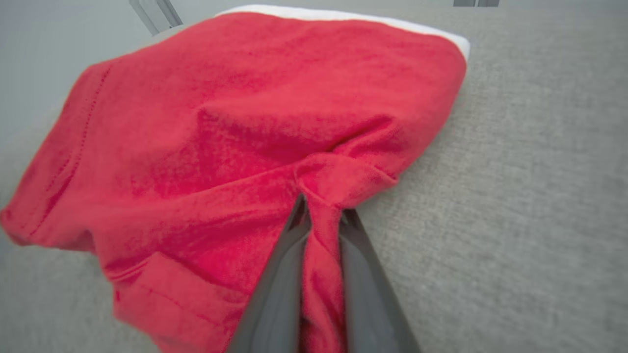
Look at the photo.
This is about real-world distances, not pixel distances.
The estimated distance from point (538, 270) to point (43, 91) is 1133 mm.
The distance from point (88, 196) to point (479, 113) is 182 mm.
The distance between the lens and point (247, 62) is 113 mm.
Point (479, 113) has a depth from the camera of 111 mm.
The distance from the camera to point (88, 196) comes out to 105 mm.
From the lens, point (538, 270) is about 71 mm away.
